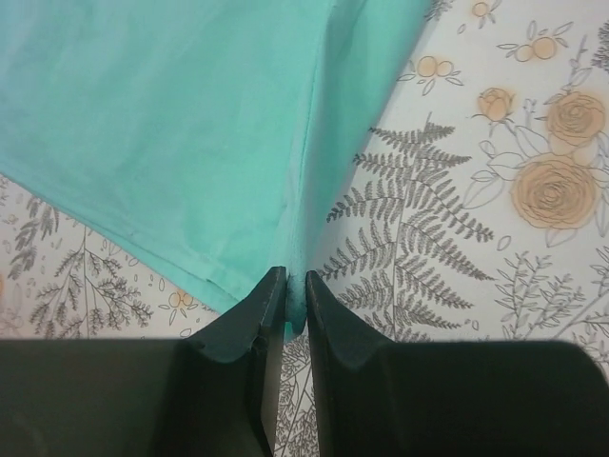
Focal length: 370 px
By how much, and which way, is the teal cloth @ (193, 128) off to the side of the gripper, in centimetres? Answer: Left: 7 cm
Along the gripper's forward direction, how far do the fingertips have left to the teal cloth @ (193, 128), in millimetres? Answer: 133 mm
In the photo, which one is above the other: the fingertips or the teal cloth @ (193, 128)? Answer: The teal cloth @ (193, 128)
